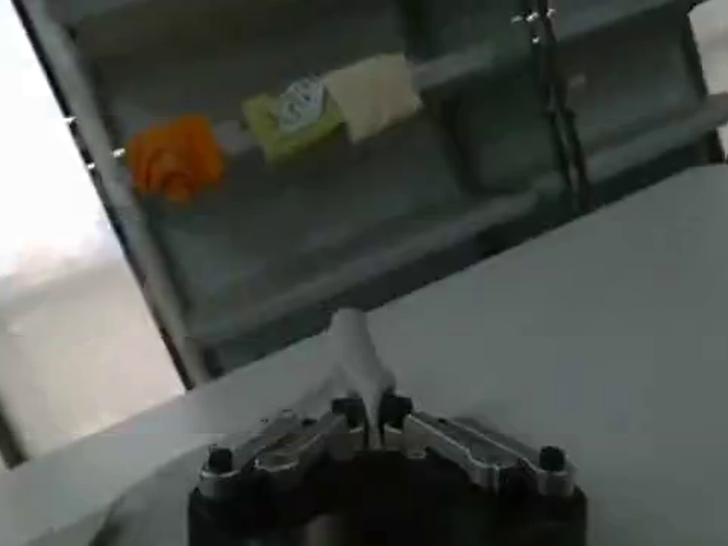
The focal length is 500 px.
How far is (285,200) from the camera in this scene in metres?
1.443

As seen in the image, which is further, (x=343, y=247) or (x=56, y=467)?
(x=343, y=247)

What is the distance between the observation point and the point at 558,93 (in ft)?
3.707

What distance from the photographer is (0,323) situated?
146.1cm

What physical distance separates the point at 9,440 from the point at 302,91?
55.63 inches

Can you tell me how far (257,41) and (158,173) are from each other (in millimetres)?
623

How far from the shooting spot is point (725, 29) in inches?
74.46

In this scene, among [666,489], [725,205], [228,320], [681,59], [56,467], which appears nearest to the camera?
[666,489]

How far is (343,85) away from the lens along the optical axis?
1094 millimetres

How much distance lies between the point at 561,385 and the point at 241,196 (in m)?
1.210

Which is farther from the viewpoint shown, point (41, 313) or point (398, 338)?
point (41, 313)

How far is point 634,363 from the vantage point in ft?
1.064

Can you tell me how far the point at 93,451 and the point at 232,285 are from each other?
0.912 metres

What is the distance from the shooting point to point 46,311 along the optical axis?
1.481 metres

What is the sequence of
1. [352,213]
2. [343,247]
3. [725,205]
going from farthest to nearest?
[352,213], [343,247], [725,205]

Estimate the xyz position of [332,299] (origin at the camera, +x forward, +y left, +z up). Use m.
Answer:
(1.468, 0.093, -0.078)

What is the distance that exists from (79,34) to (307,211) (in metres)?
0.696

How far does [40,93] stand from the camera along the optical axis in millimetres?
1395

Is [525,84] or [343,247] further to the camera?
[343,247]

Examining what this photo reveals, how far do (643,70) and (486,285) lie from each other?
5.314 feet

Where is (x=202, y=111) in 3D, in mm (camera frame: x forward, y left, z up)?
(1379, 451, 450)

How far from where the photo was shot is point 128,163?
98.6 cm

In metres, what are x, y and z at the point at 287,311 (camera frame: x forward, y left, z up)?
(1.088, 0.169, -0.085)
